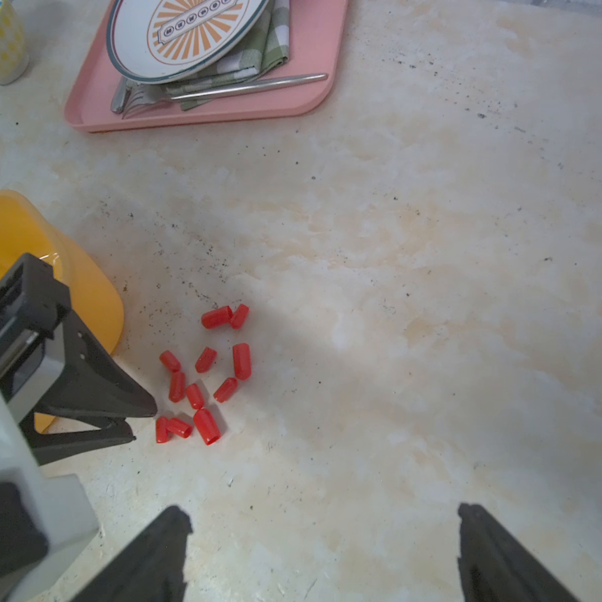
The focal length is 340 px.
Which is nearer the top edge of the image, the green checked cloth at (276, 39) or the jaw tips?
The green checked cloth at (276, 39) is closer to the top edge than the jaw tips.
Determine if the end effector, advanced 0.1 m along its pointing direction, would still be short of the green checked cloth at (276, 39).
Yes.
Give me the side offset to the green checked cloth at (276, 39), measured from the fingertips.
50 mm to the left, roughly.
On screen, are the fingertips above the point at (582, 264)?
No.
